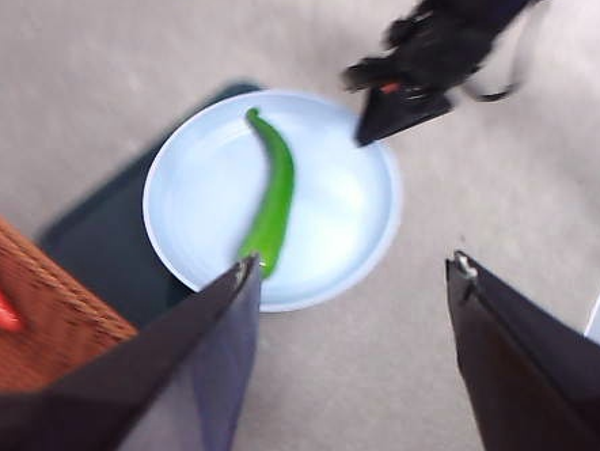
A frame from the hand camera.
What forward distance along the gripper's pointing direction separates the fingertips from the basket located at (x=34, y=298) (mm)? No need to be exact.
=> To be level with the basket located at (x=34, y=298), the gripper must still advance 273 millimeters.
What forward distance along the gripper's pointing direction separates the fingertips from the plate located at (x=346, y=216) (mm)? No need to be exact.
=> To be level with the plate located at (x=346, y=216), the gripper must still advance 397 millimeters.
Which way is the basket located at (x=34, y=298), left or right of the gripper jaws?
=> Relative to my fingers, the basket located at (x=34, y=298) is on my left.
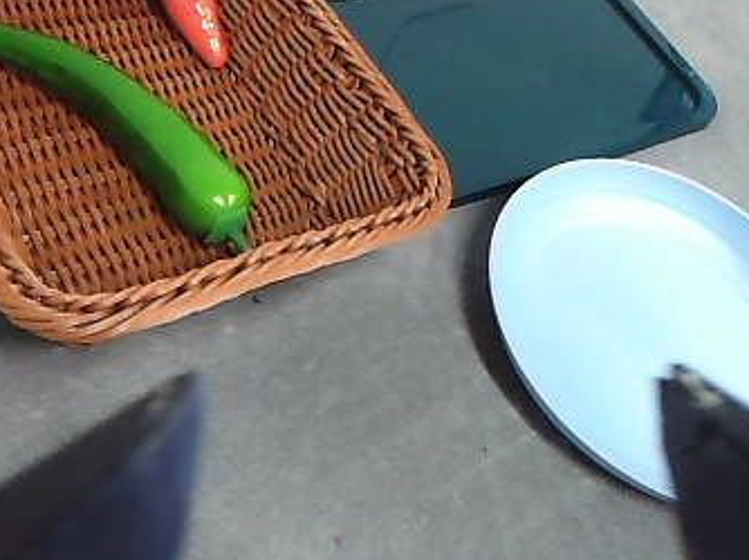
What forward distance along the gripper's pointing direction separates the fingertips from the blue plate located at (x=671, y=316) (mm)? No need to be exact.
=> To be level with the blue plate located at (x=671, y=316), the gripper must still advance 352 millimeters.
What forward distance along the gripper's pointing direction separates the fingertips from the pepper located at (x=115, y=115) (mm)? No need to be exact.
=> To be level with the pepper located at (x=115, y=115), the gripper must still advance 297 millimeters.
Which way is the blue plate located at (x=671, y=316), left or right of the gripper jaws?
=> Relative to my fingers, the blue plate located at (x=671, y=316) is on my right.
